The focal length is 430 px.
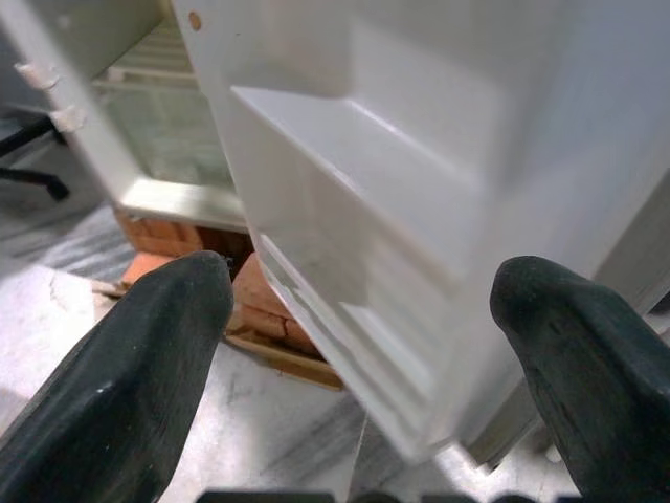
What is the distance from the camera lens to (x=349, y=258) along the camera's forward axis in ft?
1.691

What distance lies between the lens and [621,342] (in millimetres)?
63

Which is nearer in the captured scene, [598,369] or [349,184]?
[598,369]

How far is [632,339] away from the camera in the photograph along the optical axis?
0.063 meters

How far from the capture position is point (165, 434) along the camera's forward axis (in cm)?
7.0

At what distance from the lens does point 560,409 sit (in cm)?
7.6

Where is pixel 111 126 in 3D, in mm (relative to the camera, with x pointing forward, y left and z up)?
(784, 413, 232)

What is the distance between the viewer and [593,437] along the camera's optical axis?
6.7 cm

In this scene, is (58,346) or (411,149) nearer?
(411,149)

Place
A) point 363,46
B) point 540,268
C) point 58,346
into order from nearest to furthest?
point 540,268 → point 363,46 → point 58,346

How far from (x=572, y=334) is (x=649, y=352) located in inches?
0.49

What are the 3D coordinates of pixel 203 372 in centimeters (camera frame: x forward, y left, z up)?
(8.9, 2.7, -2.5)

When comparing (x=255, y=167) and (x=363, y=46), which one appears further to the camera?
(x=255, y=167)

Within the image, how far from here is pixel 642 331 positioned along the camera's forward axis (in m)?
0.065

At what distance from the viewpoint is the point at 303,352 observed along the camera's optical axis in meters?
0.827

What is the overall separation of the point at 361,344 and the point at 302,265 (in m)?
0.129

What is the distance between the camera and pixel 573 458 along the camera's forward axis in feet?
0.239

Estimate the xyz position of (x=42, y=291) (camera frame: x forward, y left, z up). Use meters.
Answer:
(1.033, 0.712, -0.097)

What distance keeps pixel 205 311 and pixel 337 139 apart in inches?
11.68

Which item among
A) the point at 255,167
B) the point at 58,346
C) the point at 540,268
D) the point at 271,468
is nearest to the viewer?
the point at 540,268

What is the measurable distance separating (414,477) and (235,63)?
27.07 inches

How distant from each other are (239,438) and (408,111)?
26.71 inches

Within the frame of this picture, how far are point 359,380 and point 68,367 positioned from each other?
1.712 feet
